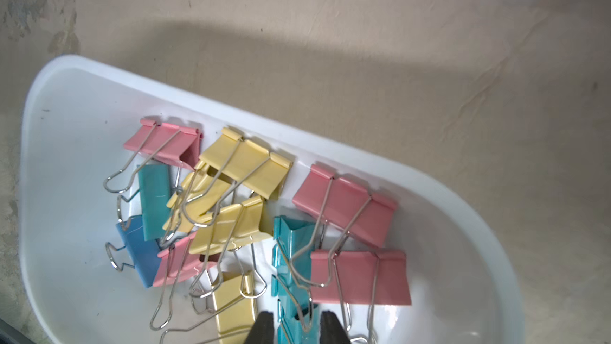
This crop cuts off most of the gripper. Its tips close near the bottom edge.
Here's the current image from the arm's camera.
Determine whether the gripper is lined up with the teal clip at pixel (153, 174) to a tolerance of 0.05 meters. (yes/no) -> no
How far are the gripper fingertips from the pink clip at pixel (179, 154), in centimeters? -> approx. 12.5 centimeters
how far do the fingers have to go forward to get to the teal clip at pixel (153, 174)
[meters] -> approx. 0.096 meters
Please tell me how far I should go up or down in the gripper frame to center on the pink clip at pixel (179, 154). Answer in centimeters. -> 3.8 centimeters up
